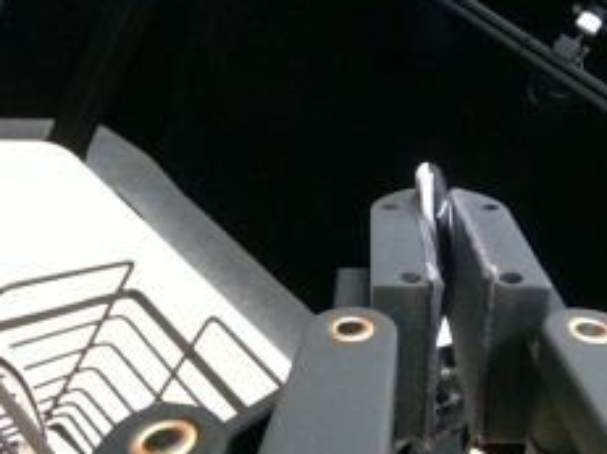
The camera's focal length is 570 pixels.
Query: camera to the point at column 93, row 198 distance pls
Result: approx. 57.1 cm
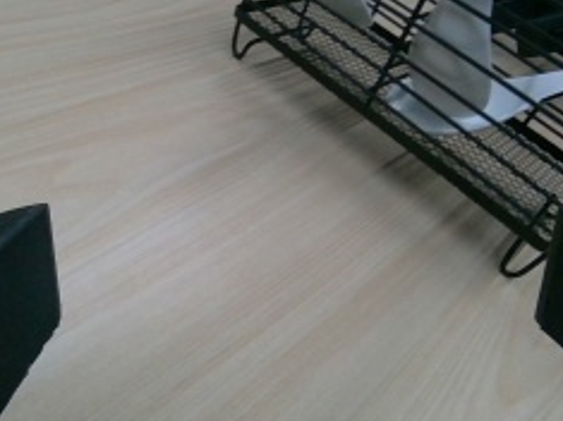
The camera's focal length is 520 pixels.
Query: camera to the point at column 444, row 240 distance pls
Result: approx. 25.3 cm
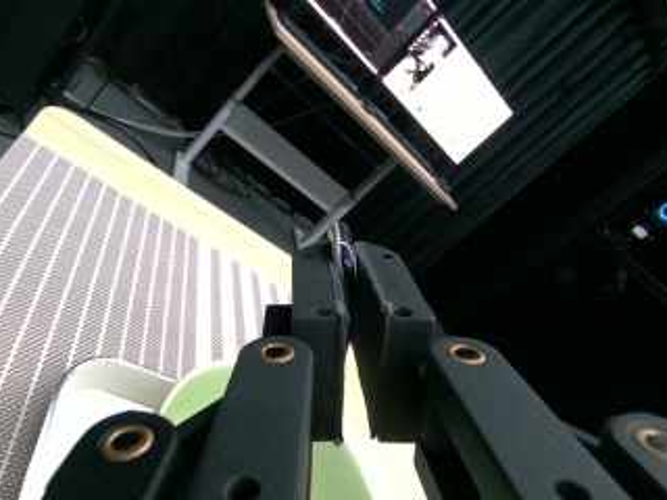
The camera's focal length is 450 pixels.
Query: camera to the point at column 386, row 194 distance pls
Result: approx. 252.8 cm
